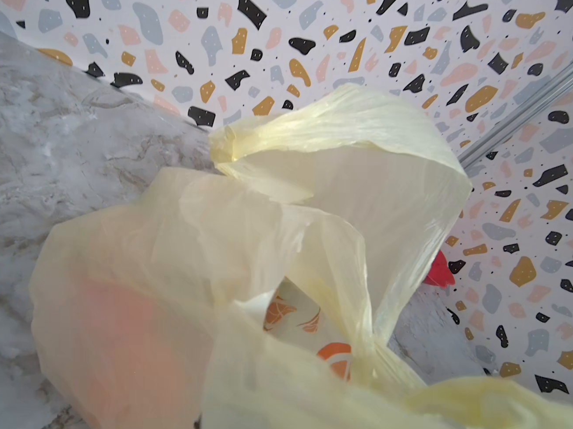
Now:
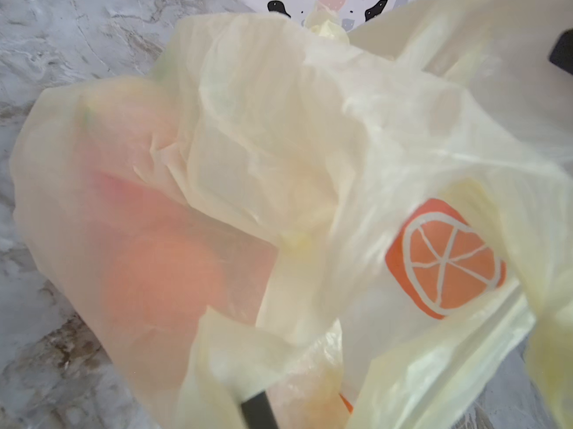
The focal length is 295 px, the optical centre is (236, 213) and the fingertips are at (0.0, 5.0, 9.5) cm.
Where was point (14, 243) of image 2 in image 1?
[20, 351]
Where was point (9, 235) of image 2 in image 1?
[17, 344]
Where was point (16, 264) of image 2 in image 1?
[20, 368]
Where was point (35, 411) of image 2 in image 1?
out of view
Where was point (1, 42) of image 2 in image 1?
[24, 190]
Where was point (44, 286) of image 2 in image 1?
[41, 386]
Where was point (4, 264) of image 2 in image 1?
[11, 369]
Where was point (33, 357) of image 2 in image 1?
out of view
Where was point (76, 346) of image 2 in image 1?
out of view
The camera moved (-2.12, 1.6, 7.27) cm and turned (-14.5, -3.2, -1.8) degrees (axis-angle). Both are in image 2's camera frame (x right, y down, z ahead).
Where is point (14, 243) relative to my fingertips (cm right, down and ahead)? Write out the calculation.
In image 1: (20, 351)
Lens distortion: small
With the camera's turn undone = (20, 351) rotated by (14.5, 3.2, 1.8) degrees = (56, 259)
Disparity in x = 56 - 14 = 42 px
Pixels from centre = 56 - 236 = -180 px
Depth = (focal length * move right - pixels from centre * move ahead) / disparity = (295 * (-2.12) - (-180) * 7.27) / 42 = (-625.4 - (-1308.6)) / 42 = 683.2 / 42 = 16.3 cm
Right of the camera ~ -12.3 cm
Down from the camera ~ 1.5 cm
Offset = (right, down, depth) - fingertips = (-12.3, 1.5, 16.3) - (0.0, 5.0, 9.5) = (-12.3, -3.5, 6.8) cm
Between the fingers? no
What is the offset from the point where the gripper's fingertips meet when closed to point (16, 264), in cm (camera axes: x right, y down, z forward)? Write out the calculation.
In image 1: (20, 368)
Lens distortion: small
With the camera's turn undone = (20, 368) rotated by (14.5, 3.2, 1.8) degrees = (58, 273)
Disparity in x = 58 - 16 = 42 px
Pixels from centre = 58 - 236 = -178 px
Depth = (focal length * move right - pixels from centre * move ahead) / disparity = (295 * (-2.12) - (-178) * 7.27) / 42 = (-625.4 - (-1294.06)) / 42 = 668.66 / 42 = 15.9 cm
Right of the camera ~ -11.9 cm
Down from the camera ~ 2.5 cm
Offset = (right, down, depth) - fingertips = (-11.9, 2.5, 15.9) - (0.0, 5.0, 9.5) = (-11.9, -2.5, 6.4) cm
Between the fingers? no
